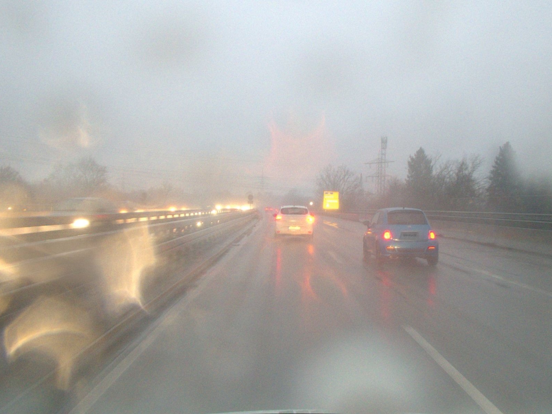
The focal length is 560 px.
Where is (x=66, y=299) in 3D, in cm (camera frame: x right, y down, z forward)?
(-228, 96, 614)

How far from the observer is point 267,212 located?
924 inches

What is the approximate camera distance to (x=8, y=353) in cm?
523

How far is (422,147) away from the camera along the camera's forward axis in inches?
534

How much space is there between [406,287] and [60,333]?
9207 millimetres

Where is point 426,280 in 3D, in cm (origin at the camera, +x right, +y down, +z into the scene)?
(369, 172, 1351)

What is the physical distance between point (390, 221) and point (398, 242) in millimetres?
527

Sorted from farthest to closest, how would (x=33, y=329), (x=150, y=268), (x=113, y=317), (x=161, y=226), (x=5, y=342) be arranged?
(x=161, y=226), (x=150, y=268), (x=113, y=317), (x=33, y=329), (x=5, y=342)

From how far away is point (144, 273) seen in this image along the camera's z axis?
1106 centimetres

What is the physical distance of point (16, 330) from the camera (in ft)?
19.9

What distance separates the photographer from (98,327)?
6.57 metres

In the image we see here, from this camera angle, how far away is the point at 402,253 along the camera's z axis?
13575 mm

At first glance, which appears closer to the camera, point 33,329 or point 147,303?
point 33,329

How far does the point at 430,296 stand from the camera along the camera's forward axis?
44.2 feet

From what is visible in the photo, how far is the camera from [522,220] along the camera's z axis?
24.9 metres

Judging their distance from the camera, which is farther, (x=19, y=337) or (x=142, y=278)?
(x=142, y=278)

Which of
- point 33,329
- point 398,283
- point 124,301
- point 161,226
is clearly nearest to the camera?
point 33,329

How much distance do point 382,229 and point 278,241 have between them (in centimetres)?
993

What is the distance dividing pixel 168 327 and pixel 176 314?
69 centimetres

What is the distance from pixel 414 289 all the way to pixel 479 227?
217cm

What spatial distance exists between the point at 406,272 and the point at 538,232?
29.4 ft

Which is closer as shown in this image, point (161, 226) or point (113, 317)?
point (113, 317)

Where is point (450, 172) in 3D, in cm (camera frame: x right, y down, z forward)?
(430, -82, 1360)
